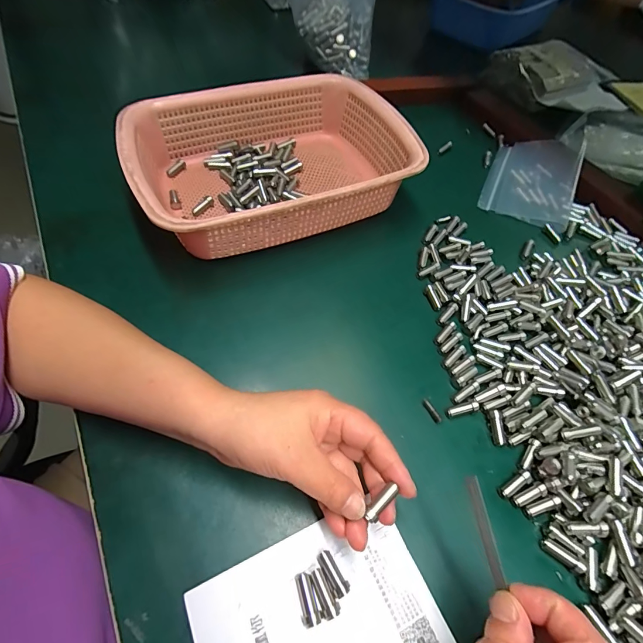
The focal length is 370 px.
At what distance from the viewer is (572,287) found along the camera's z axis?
39.0cm

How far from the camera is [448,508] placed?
27.6 centimetres

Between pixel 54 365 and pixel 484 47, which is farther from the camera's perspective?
pixel 484 47

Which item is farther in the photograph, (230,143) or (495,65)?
(495,65)

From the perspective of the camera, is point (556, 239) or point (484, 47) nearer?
point (556, 239)

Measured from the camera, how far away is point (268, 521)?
0.258 m

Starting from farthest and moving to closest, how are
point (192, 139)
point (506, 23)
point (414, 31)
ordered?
1. point (414, 31)
2. point (506, 23)
3. point (192, 139)

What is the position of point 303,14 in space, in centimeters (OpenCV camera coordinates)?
(-2.8, -46.6, 56.3)

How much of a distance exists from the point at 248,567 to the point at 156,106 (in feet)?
1.488

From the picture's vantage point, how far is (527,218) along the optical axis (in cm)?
46.1

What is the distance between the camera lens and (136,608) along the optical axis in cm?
22.4

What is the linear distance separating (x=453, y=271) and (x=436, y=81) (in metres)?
0.418

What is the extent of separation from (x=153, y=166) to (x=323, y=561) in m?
0.436

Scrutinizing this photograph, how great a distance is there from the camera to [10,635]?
0.578 ft

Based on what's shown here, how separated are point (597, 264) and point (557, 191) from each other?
128 millimetres

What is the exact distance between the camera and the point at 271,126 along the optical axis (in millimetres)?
487

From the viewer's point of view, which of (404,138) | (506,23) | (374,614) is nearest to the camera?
(374,614)

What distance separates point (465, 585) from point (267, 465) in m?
0.157

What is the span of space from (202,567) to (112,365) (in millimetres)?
143

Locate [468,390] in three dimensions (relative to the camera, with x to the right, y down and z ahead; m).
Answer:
(0.127, 0.060, 0.320)

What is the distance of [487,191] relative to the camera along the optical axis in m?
0.489

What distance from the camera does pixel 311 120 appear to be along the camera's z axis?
502 millimetres

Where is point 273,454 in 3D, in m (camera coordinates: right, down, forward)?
(-0.028, 0.078, 0.218)
